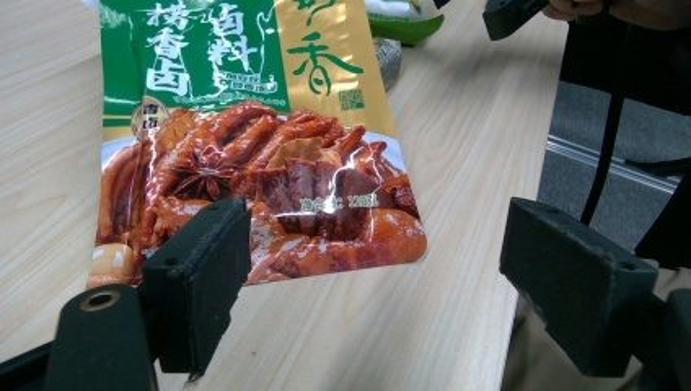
Tell me which of the snack bag at pixel column 245, row 123 and the spot at pixel column 448, row 82 is more distant from the lens. Answer: spot at pixel column 448, row 82
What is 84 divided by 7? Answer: 12
Next: the spot at pixel column 644, row 106 or the spot at pixel column 458, row 140, which is closer to the camera? Answer: spot at pixel column 458, row 140
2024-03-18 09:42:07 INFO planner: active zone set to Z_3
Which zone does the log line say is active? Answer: Z_3
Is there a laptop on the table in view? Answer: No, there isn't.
Check whether the distance from the camera to the spot at pixel column 2, row 144 is below 20 in. (yes/no) Answer: Yes.
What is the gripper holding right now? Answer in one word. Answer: Nothing
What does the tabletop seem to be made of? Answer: It seems to be made of light-coloured wood or a wood-look laminate.
